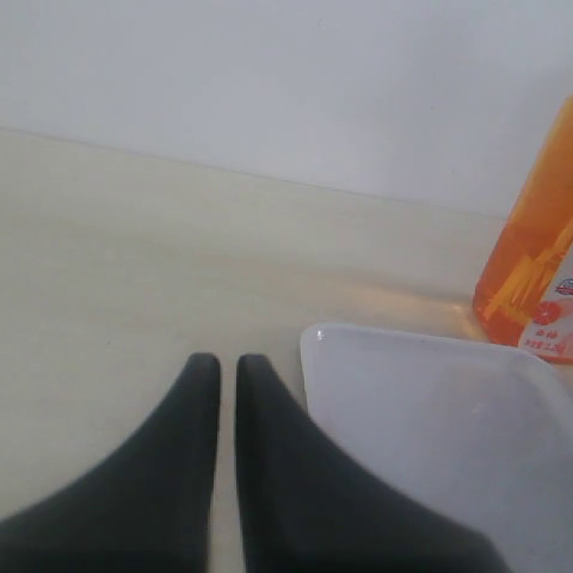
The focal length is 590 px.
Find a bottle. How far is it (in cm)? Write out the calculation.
Position in the image: (548, 289)
Endpoints: (547, 134), (547, 359)
Size in pixels = 359 - 134 = 225 px
Real size ≈ 16.7 cm
Depth = focal length × real size / size in pixels = 590 × 16.7 / 225 = 43.8 cm
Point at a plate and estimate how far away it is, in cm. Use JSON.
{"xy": [472, 426], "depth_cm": 38.0}
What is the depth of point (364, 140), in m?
0.657
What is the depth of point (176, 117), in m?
0.658
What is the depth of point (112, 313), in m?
0.425
